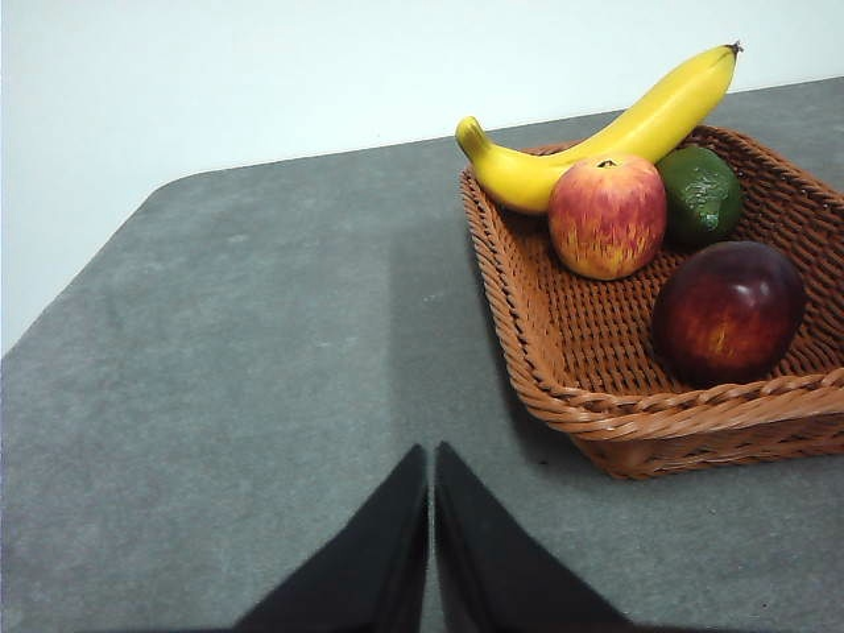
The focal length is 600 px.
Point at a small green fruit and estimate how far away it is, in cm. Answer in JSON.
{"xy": [700, 194], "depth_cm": 36.2}
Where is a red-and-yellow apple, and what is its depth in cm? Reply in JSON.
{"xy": [607, 215], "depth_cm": 34.1}
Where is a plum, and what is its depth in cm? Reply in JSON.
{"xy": [728, 311], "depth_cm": 25.6}
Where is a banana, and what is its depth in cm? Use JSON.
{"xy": [619, 128], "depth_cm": 40.8}
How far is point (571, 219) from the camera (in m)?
0.35
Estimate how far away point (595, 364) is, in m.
0.31
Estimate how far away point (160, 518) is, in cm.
27.6
